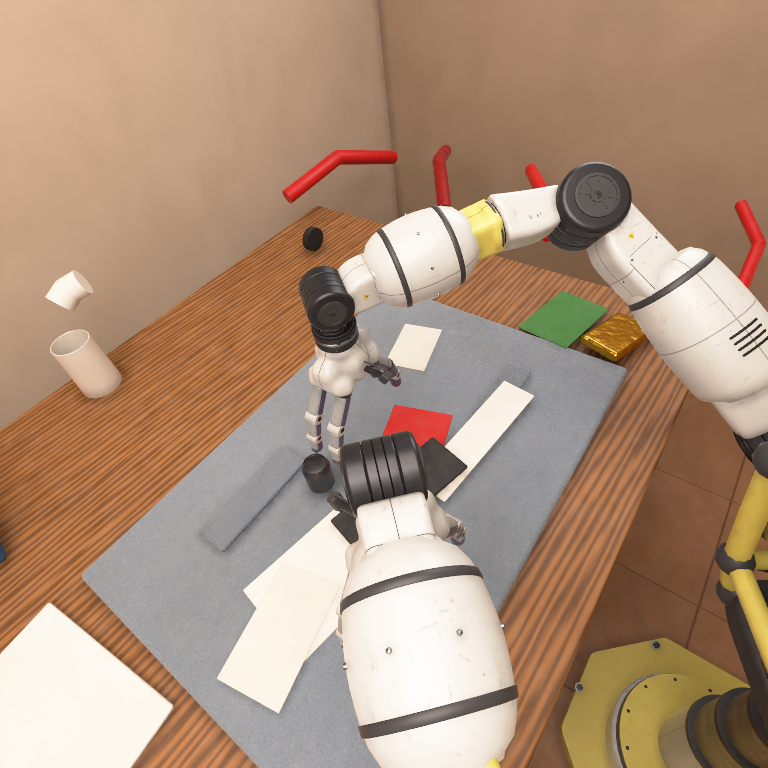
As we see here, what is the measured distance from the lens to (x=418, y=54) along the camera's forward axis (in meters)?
2.401

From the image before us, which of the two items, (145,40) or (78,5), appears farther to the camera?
(145,40)

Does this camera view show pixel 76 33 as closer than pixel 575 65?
Yes

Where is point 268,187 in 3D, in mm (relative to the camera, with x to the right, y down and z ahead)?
(-527, -896, 2246)

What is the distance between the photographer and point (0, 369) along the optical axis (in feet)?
5.363

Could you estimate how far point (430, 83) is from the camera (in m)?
2.461

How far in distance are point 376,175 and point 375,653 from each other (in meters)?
2.822

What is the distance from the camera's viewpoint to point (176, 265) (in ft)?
6.617

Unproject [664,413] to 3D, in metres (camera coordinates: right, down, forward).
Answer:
(0.709, 0.075, 1.244)

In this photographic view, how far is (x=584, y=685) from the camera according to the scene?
1.443 m

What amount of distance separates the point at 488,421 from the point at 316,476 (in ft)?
1.468

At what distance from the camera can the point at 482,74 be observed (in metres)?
2.283

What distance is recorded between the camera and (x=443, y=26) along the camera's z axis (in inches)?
88.46

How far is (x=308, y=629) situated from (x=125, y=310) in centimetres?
149.1

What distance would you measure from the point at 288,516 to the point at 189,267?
136.5 cm

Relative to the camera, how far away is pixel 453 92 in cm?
242.1

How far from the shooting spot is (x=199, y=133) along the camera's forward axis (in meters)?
1.883

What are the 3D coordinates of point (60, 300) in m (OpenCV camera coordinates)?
(-0.870, -0.225, 1.324)

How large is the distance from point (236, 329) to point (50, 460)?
2.141 feet

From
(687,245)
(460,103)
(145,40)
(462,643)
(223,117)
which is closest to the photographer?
(462,643)

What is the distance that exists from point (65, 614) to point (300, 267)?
129.0cm

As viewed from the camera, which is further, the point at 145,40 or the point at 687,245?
the point at 687,245

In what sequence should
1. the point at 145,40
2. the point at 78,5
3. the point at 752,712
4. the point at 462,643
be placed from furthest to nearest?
1. the point at 145,40
2. the point at 78,5
3. the point at 752,712
4. the point at 462,643
